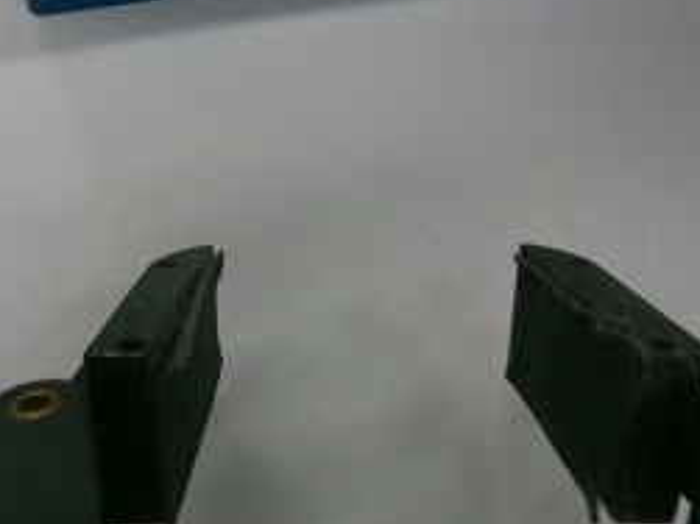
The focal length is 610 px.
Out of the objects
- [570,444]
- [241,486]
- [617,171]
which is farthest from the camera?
[617,171]

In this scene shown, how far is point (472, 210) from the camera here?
0.152m

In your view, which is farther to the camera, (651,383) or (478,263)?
(478,263)

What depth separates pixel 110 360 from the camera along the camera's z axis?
0.216ft

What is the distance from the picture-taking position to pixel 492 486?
0.112 metres

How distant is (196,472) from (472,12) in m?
0.173

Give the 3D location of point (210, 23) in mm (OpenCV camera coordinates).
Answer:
(-43, -73, 180)

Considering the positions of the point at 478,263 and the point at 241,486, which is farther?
the point at 478,263

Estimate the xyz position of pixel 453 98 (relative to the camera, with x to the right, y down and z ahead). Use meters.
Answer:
(0.030, -0.048, 0.177)

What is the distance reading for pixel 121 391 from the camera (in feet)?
0.217

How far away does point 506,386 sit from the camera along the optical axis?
125mm

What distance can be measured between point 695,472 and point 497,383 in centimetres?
5.9

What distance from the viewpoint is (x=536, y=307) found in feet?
0.295

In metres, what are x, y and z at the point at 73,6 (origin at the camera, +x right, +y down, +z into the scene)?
(-0.083, -0.076, 0.173)

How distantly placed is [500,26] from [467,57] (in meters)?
0.024

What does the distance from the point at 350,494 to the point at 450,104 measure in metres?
0.114

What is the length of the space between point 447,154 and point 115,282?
0.091m

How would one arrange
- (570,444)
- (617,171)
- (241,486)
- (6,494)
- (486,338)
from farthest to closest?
1. (617,171)
2. (486,338)
3. (241,486)
4. (570,444)
5. (6,494)

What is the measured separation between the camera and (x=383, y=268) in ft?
0.449

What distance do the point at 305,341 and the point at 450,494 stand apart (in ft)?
0.129

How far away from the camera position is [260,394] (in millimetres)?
115

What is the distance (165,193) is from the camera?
13.9 centimetres

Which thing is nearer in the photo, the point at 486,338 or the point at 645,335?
the point at 645,335
